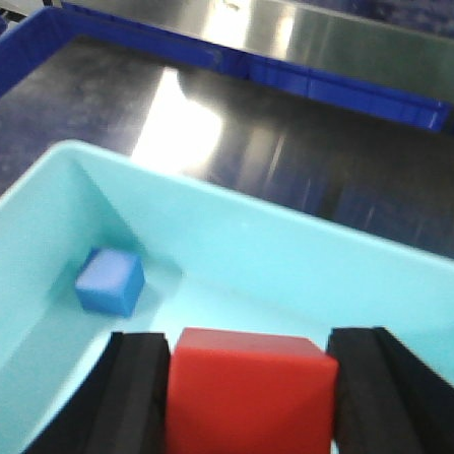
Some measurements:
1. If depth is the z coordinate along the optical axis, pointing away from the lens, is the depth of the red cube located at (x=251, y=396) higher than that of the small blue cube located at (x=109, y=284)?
no
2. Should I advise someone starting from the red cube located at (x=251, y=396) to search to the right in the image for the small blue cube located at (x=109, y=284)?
no
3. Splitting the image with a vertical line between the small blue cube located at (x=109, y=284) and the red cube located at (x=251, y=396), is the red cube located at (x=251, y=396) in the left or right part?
right
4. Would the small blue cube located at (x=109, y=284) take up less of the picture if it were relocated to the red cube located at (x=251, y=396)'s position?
no
